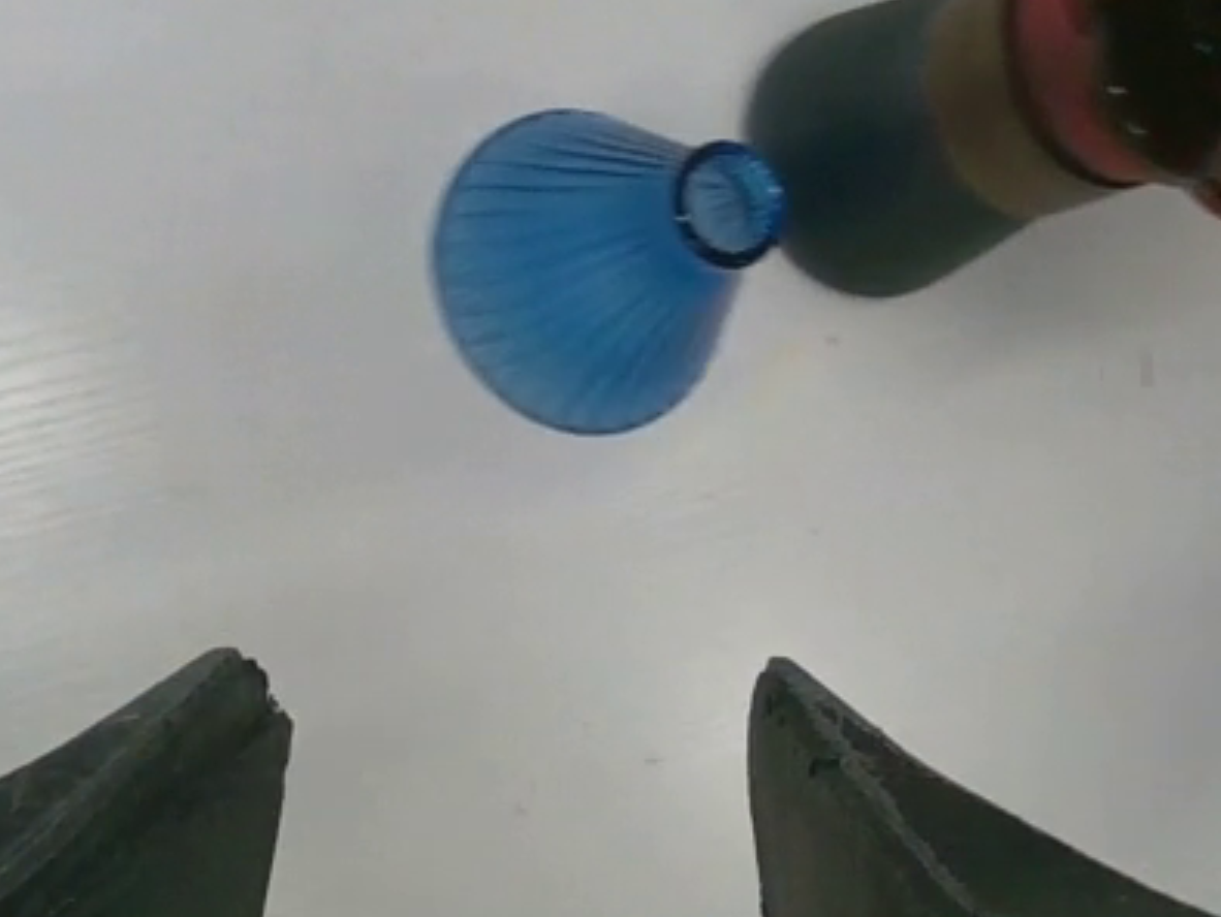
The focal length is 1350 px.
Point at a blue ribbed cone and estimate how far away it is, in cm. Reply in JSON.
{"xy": [602, 230], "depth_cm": 37.9}
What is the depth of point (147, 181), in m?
0.344
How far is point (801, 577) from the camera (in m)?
0.424
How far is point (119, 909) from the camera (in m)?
0.096
